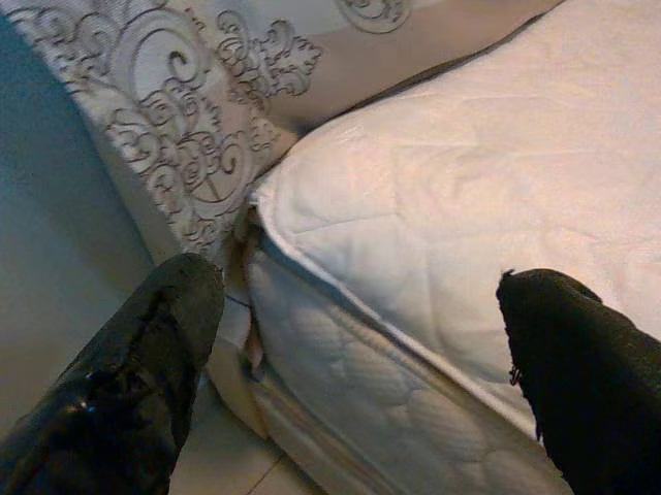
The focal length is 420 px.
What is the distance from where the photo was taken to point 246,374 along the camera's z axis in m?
0.60

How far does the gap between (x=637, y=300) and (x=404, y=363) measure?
166mm

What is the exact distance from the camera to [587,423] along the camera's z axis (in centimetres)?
7.0

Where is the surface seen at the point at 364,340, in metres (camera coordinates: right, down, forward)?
(0.030, 0.082, 0.357)

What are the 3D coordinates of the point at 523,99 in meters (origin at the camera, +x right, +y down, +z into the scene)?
(0.232, -0.174, 0.496)

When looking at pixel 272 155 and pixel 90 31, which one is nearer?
pixel 90 31

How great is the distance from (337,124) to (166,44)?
0.672 feet

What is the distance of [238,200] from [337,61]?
18.9cm

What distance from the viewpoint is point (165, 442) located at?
0.215ft

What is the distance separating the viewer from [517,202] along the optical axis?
1.145 ft

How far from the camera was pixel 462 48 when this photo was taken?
1.787ft

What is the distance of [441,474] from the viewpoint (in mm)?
354

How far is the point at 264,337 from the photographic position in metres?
0.48

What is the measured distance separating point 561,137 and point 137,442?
1.547 ft

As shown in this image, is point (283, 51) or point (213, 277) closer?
point (213, 277)

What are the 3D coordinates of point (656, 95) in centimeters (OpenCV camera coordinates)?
(38.2, -17.5, 48.6)

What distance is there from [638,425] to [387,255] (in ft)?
0.90

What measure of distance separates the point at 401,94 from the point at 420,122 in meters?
0.07

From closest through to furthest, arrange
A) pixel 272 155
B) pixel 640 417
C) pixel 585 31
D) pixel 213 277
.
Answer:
pixel 640 417 → pixel 213 277 → pixel 272 155 → pixel 585 31

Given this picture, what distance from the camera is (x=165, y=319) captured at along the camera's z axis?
0.240 ft

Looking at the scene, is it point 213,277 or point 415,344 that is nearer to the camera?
point 213,277

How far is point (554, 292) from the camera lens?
84 millimetres

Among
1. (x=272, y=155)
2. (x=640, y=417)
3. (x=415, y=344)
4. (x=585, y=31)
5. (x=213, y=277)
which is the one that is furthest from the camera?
(x=585, y=31)
